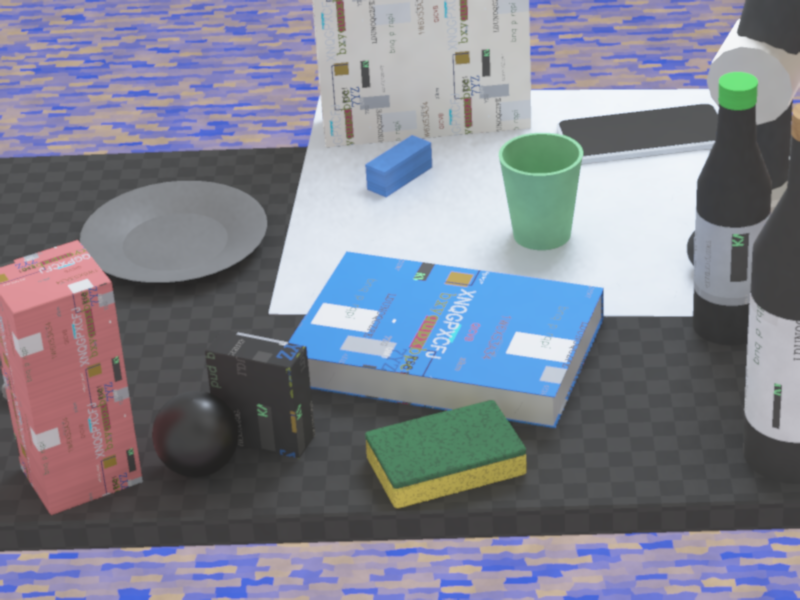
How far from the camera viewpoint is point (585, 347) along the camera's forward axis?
1777 mm

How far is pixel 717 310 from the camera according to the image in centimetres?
176.3

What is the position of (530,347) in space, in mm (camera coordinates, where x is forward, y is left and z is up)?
(1739, -105, -38)

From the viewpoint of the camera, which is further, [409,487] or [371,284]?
[371,284]

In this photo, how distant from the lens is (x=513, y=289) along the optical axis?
1808 millimetres

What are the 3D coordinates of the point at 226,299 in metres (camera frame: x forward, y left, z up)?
(1.876, 0.151, 0.000)

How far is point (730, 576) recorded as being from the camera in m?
2.690

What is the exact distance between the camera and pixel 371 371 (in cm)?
173.2

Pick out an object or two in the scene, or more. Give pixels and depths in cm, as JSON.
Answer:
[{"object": "book", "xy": [450, 336], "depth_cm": 175.7}, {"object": "sponge", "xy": [445, 453], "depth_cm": 164.3}]

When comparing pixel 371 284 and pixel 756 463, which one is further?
pixel 371 284

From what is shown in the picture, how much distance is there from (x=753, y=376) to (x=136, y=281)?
586 millimetres

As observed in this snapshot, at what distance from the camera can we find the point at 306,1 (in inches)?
160.03

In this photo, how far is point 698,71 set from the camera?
376.1cm

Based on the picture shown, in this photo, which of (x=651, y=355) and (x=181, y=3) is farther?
(x=181, y=3)

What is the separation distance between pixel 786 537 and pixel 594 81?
1.225m

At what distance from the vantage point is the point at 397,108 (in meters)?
2.062

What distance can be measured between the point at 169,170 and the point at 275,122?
1641 mm

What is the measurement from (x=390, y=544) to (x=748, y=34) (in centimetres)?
113.2
